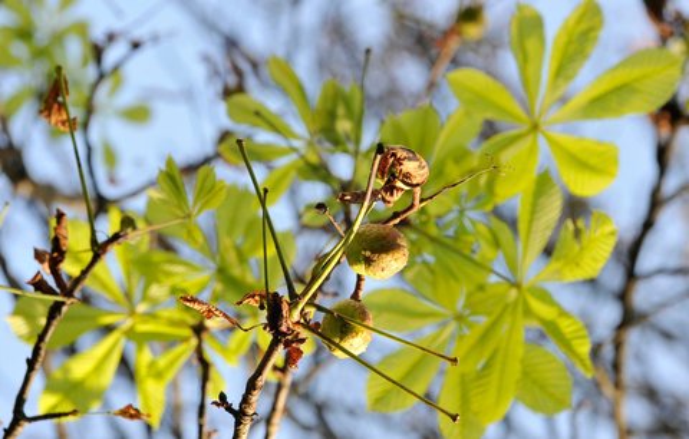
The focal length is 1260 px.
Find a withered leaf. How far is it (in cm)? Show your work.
Position in the image: (208, 310)
Edge pixels: (180, 296), (244, 329)
Apparent span = √((244 - 180)² + (329 - 296)²) = 72 px
Actual span ≈ 4.1 cm
Depth = focal length · actual span / apparent span = 1260 · 4.1 / 72 = 71.8 cm
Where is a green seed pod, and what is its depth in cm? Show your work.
Position in the image: (378, 251)
Edge pixels: (346, 254), (406, 248)
Apparent span = √((406 - 346)² + (254 - 248)²) = 60 px
Actual span ≈ 3.5 cm
Depth = focal length · actual span / apparent span = 1260 · 3.5 / 60 = 73.5 cm
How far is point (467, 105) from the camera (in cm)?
102.1
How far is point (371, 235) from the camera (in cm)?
73.8
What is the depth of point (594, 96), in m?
1.024
